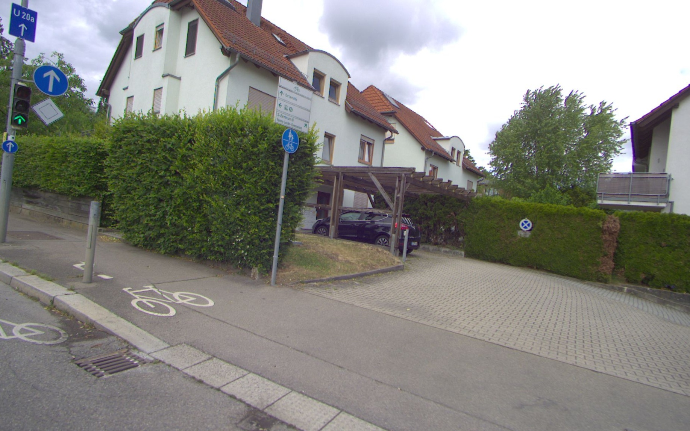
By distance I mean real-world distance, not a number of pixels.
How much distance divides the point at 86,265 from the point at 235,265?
258cm

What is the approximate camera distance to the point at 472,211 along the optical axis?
598 inches

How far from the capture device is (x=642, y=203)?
565 inches

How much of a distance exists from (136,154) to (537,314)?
8.91m

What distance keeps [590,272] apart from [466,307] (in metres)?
8.63

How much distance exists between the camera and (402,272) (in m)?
9.79

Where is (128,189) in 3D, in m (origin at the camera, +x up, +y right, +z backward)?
(0.57, -4.99, -8.53)

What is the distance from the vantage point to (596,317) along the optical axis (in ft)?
24.0

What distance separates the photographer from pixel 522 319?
6.39 meters

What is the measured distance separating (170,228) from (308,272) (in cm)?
315

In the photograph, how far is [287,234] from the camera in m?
7.42

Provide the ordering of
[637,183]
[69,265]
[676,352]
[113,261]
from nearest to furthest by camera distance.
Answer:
[676,352] < [69,265] < [113,261] < [637,183]

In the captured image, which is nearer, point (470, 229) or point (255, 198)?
point (255, 198)

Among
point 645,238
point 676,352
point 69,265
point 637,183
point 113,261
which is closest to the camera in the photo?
point 676,352

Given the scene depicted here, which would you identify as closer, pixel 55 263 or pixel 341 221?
pixel 55 263

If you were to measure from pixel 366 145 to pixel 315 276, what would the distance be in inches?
532

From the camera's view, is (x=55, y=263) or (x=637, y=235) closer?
(x=55, y=263)

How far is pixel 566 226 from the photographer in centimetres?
1317

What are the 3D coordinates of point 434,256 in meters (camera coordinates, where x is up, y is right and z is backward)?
(-1.51, 3.46, -14.39)

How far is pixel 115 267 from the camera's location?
6740 mm

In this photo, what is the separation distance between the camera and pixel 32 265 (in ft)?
20.3

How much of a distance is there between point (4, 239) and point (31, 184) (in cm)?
545

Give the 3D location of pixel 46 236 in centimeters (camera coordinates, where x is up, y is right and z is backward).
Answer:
(-52, -754, -927)
